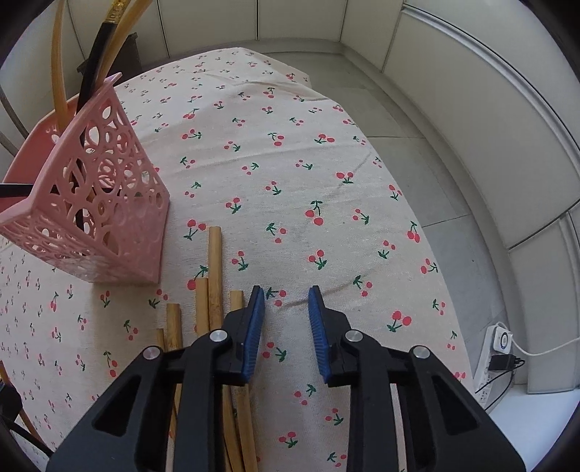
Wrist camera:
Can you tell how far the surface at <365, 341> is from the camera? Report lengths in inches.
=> 2.8 inches
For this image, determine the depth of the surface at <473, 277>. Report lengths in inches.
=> 16.3 inches
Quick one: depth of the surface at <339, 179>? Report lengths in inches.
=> 6.4 inches
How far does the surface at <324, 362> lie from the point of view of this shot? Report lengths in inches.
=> 2.7 inches
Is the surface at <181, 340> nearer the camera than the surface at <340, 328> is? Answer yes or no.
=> no
